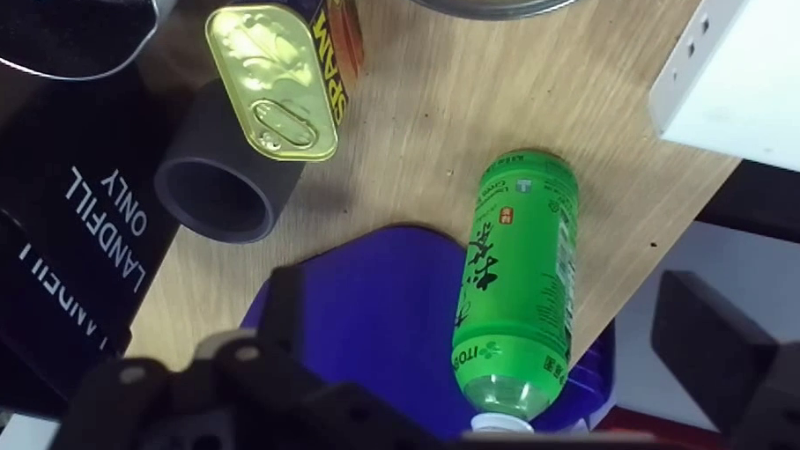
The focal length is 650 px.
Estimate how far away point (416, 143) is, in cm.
44.5
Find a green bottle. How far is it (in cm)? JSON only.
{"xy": [510, 354], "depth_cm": 32.9}
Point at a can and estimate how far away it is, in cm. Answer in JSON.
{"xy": [283, 33], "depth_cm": 30.3}
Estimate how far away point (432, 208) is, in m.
0.49
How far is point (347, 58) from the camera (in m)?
0.36
